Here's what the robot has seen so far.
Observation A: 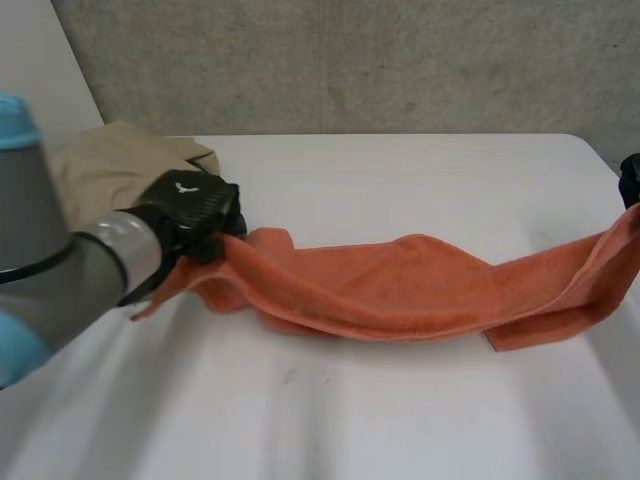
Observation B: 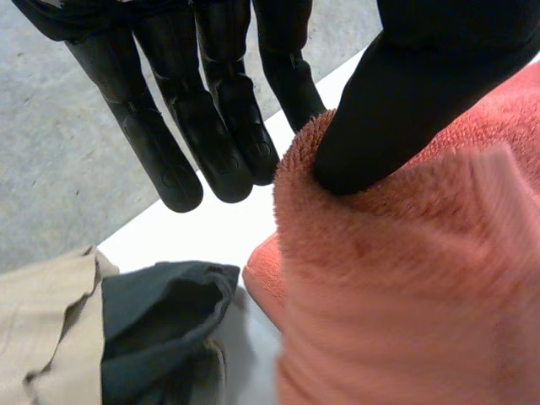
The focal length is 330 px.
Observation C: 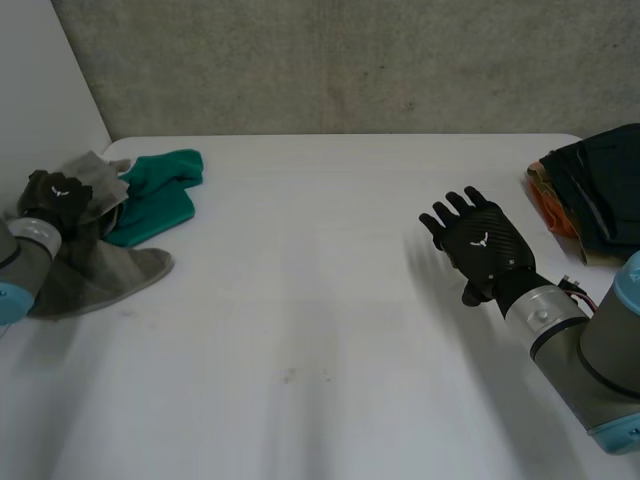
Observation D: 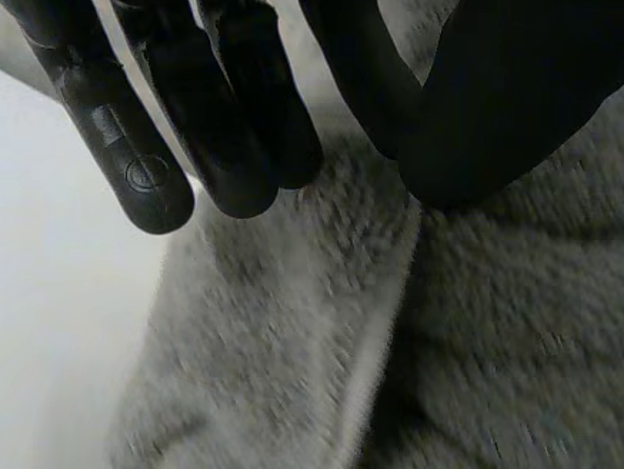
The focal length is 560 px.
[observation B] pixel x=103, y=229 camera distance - 62.7cm
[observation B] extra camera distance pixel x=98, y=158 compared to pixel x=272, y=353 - 33.6cm
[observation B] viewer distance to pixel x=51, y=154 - 55.7cm
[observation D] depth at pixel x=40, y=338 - 38.4cm
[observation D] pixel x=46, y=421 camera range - 36.8cm
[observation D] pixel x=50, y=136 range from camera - 45.4cm
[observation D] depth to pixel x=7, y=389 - 36.2cm
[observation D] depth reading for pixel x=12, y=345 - 37.2cm
